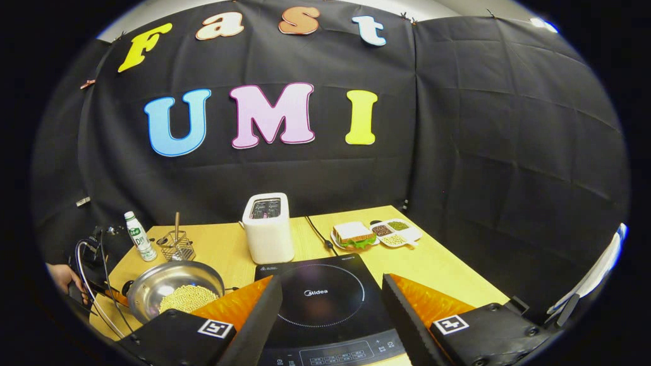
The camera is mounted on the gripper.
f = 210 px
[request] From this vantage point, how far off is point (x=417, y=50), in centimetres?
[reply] ~90.6 centimetres
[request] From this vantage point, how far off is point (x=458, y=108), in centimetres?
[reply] ~80.3 centimetres
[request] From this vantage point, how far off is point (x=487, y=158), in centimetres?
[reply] ~71.8 centimetres
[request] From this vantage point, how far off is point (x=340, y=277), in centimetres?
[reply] ~42.2 centimetres
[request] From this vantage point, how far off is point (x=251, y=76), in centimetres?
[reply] ~73.7 centimetres
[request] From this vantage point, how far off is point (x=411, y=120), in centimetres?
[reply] ~103.0 centimetres
